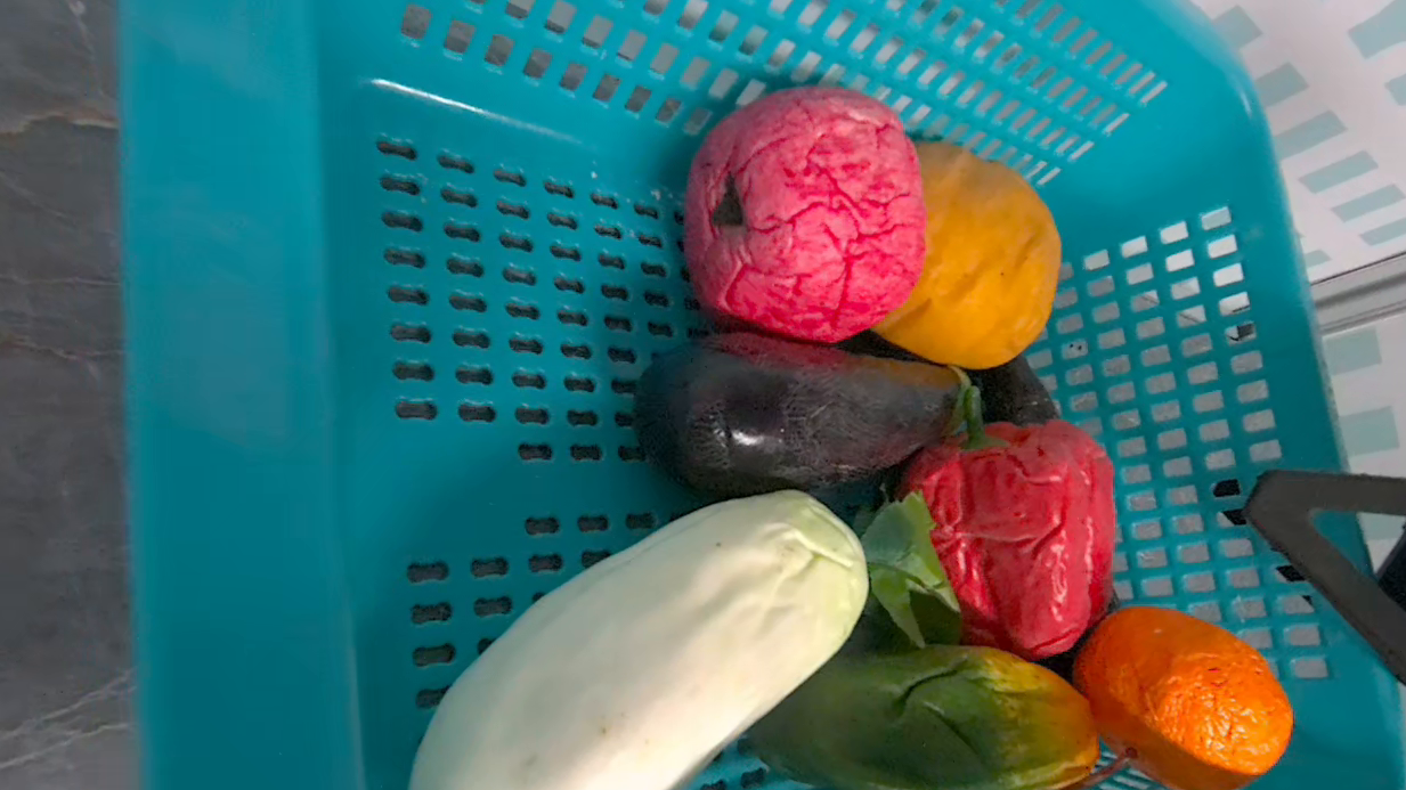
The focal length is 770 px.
Would a gripper nudging the teal plastic lattice basket at column 438, row 41 straight to the image's closest side edge push it left or right?
A) right
B) left
B)
If you read the photo like a line of Hebrew text, does the teal plastic lattice basket at column 438, row 41 come before or after the middle?
A) before
B) after
B)
